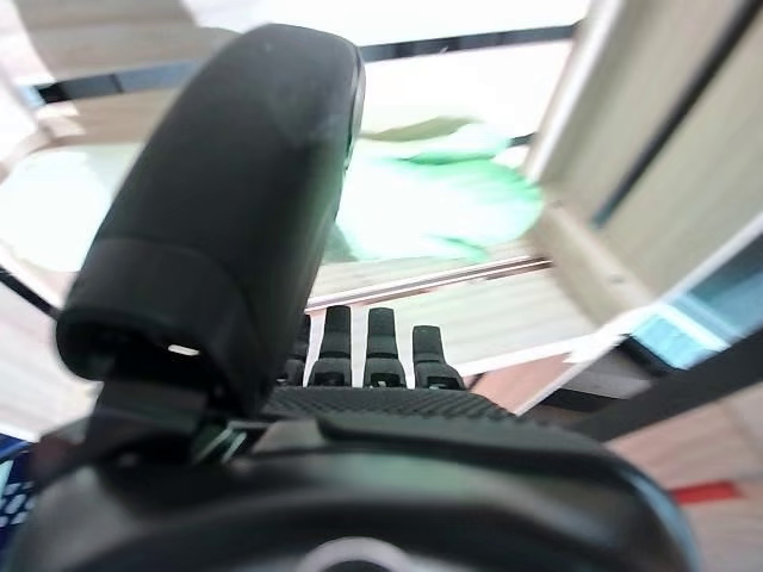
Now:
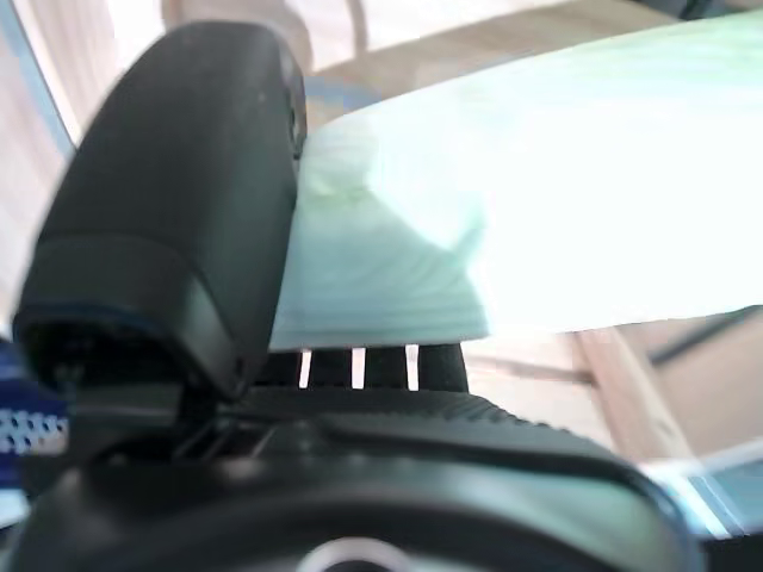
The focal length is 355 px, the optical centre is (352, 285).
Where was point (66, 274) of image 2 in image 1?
on the gripper
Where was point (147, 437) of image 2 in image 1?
on the gripper
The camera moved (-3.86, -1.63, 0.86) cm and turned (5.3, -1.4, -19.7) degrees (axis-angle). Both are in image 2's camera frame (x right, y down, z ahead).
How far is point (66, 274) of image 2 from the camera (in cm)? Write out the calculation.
Same point in image 1: it moves with the camera, so can't triangulate
Depth by eye: about 4.6 cm
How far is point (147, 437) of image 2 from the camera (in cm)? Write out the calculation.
Same point in image 1: it moves with the camera, so can't triangulate
Depth by eye: about 4.8 cm
